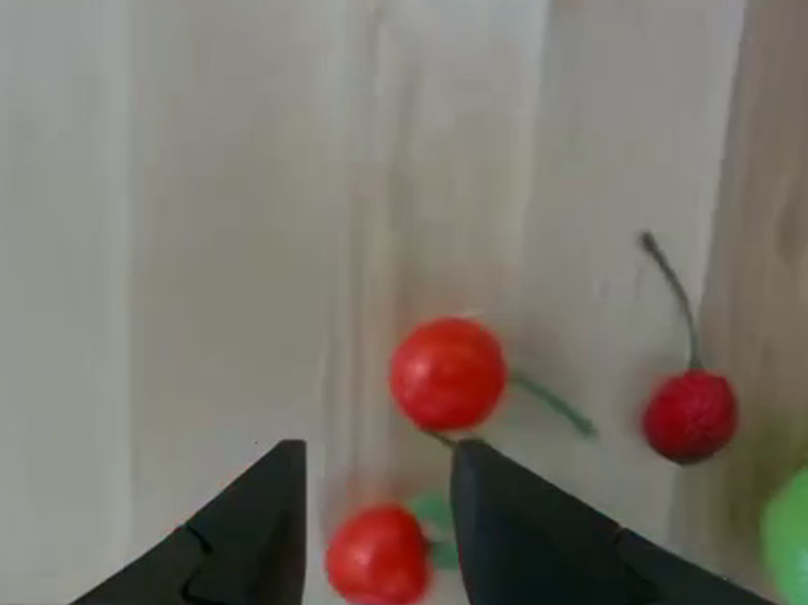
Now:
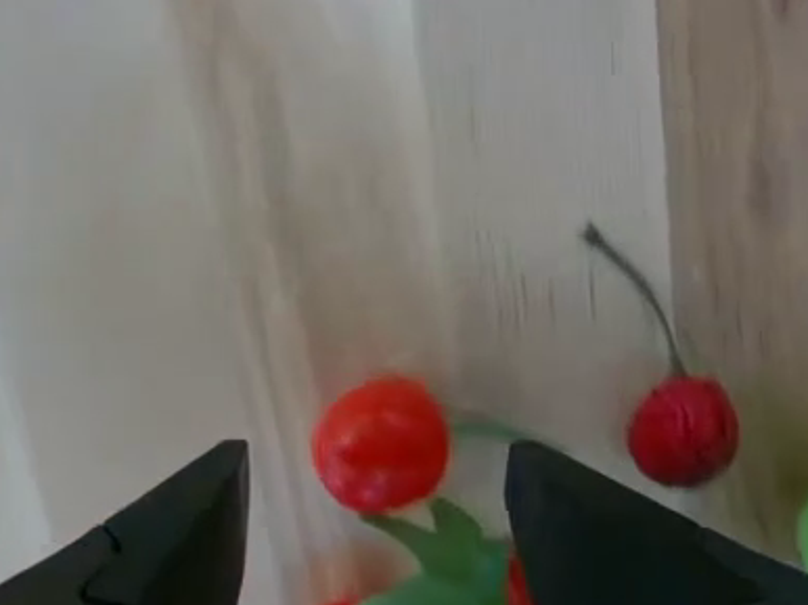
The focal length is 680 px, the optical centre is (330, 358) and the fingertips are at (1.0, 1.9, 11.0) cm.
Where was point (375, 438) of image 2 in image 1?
[444, 364]
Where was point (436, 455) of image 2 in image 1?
[493, 389]
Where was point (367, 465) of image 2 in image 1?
[433, 386]
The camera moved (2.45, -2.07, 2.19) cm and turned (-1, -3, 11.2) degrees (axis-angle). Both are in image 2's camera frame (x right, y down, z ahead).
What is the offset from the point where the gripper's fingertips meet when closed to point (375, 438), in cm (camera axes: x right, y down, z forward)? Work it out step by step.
Match in image 1: (444, 364)
Lens distortion: small
Corrected for the turn = (444, 364) rotated by (1, 3, -11.2) degrees = (479, 326)
Disparity in y = 326 − 438 = -112 px
Pixels from centre = 326 − 358 = -32 px
Depth = (focal length × move down − pixels from centre × move ahead) / disparity = (680 × (-2.07) − (-32) × 2.19) / (-112) = (-1407.6 − (-70.08)) / (-112) = -1337.52 / (-112) = 11.9 cm
Right of the camera = (x − centre x) × depth / focal length = (375 − 330) × 11.9 / 680 = 0.8 cm
Down from the camera = (y − centre y) × depth / focal length = (438 − 358) × 11.9 / 680 = 1.4 cm
From the fingertips = (right, down, depth) − fingertips = (0.8, 1.4, 11.9) − (1.0, 1.9, 11.0) = (-0.2, -0.5, 0.9) cm
Between the fingers? maybe
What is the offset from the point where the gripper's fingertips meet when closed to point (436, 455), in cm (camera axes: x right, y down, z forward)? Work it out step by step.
Match in image 1: (493, 389)
Lens distortion: small
Corrected for the turn = (493, 389) rotated by (1, 3, -11.2) degrees = (533, 341)
Disparity in y = 341 − 455 = -114 px
Pixels from centre = 341 − 358 = -17 px
Depth = (focal length × move down − pixels from centre × move ahead) / disparity = (680 × (-2.07) − (-17) × 2.19) / (-114) = (-1407.6 − (-37.23)) / (-114) = -1370.37 / (-114) = 12.0 cm
Right of the camera = (x − centre x) × depth / focal length = (436 − 330) × 12.0 / 680 = 1.9 cm
Down from the camera = (y − centre y) × depth / focal length = (455 − 358) × 12.0 / 680 = 1.7 cm
From the fingertips = (right, down, depth) − fingertips = (1.9, 1.7, 12.0) − (1.0, 1.9, 11.0) = (0.9, -0.2, 1.0) cm
Between the fingers? maybe
